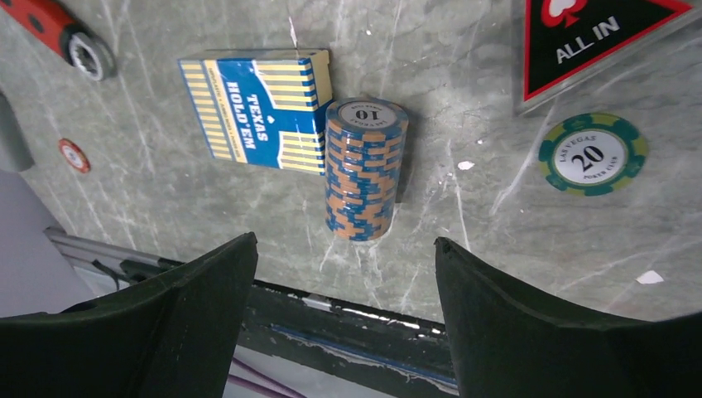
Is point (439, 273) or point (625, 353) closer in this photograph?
point (625, 353)

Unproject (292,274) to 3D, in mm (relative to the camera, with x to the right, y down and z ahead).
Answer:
(-58, 69, 321)

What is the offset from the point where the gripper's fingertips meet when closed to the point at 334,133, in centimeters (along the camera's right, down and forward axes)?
(-0.5, -4.8, 1.6)

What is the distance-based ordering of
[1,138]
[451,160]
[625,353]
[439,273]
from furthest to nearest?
1. [1,138]
2. [451,160]
3. [439,273]
4. [625,353]

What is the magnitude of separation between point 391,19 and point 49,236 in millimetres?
656

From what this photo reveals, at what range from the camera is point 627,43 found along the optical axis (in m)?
0.126

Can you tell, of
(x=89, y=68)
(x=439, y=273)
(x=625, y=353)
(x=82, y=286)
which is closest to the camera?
(x=625, y=353)

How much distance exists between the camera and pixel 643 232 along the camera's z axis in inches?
6.56

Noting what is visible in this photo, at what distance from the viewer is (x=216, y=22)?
0.206 meters

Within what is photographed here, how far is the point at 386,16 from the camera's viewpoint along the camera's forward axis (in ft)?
0.537

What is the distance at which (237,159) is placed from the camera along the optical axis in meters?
0.232

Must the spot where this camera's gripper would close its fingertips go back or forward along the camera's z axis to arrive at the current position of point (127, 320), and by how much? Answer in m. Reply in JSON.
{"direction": "back", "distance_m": 0.082}

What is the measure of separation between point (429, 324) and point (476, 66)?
0.195 metres

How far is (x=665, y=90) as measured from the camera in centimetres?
13.4

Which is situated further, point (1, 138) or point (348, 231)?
point (1, 138)

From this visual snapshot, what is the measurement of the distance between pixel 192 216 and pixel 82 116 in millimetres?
134

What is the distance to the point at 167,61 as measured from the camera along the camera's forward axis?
9.48 inches

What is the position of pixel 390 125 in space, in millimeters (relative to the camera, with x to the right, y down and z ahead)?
(15, -33, 167)

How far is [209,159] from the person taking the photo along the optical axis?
0.916ft

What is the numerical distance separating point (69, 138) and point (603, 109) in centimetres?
44.9

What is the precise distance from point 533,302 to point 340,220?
12.5 centimetres

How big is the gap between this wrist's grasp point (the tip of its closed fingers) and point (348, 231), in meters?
0.047

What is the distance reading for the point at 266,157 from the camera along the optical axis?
0.716 feet

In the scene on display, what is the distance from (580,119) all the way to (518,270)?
0.097 metres

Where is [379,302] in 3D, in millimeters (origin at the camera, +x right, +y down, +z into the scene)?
(18, 84, 287)

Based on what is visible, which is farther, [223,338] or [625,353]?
[223,338]

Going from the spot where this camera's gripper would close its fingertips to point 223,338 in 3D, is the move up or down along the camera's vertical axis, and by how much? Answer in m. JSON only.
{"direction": "down", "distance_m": 0.026}
